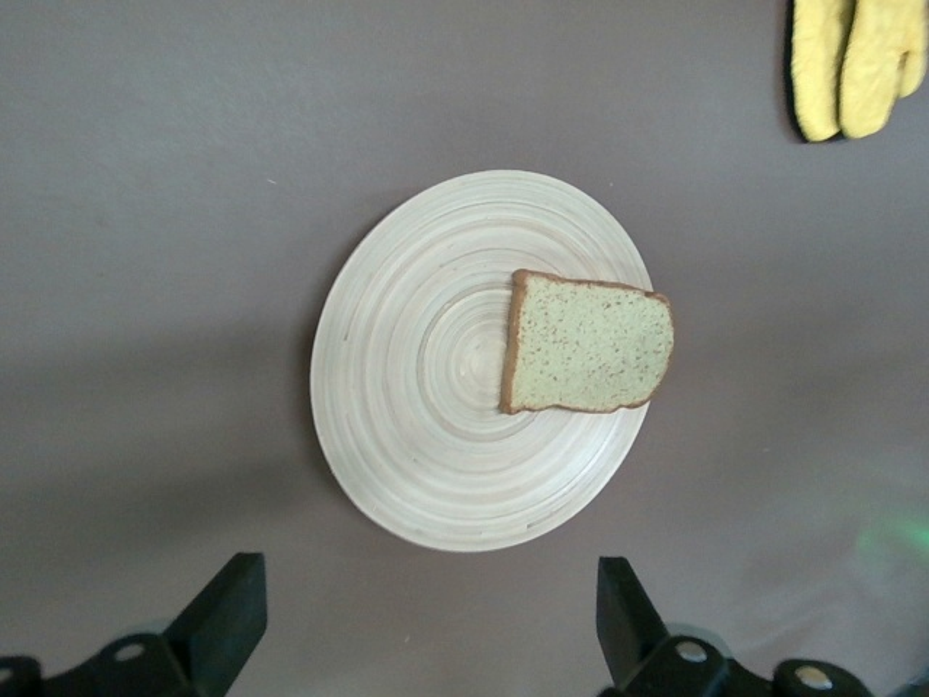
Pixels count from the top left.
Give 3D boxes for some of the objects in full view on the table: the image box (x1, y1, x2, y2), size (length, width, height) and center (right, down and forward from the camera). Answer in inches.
1. round white wooden plate: [309, 171, 652, 552]; [11.5, 10.7, 1.4]; [0.7, 0.7, 17.6] in

